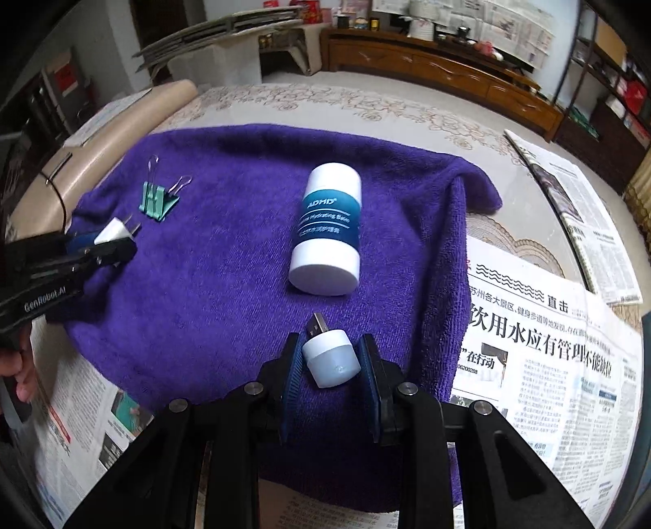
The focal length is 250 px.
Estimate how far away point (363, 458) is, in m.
0.098
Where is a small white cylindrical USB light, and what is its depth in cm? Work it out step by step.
Position in the image: (332, 357)
Edges: (305, 360), (348, 338)
Apparent size = √((348 − 305)² + (360 − 338)²) = 48 px
Physical size ≈ 2.2 cm
Distance = focal length × physical size ÷ apparent size = 250 × 2.2 ÷ 48 = 11.5 cm
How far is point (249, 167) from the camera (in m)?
0.197
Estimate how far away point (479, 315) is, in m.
0.138
